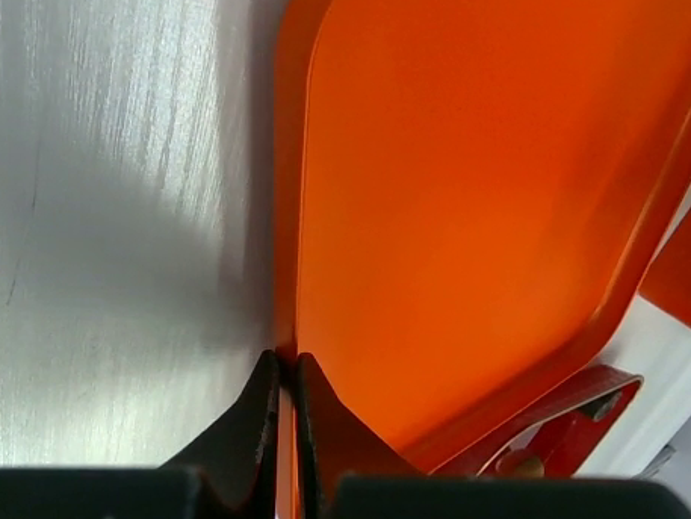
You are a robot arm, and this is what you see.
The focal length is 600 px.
Estimate the distance between the camera and the surface at column 622, row 267. (in m) Tell me briefly. -> Roughly 0.285 m from the viewpoint.
Find the real distance, not the image one, between the surface at column 682, row 74 and the surface at column 165, row 304. (in m) Tell me briefly. -> About 0.198 m, straight-line.
I'd like to know which is nearer the camera: the surface at column 520, row 102 or the surface at column 682, row 74. Tell me briefly. -> The surface at column 520, row 102 is closer.
I'm trying to figure out if the surface at column 269, row 251 or the surface at column 543, row 453 is closer to the camera. Which? Answer in a sentence. -> The surface at column 269, row 251 is closer to the camera.
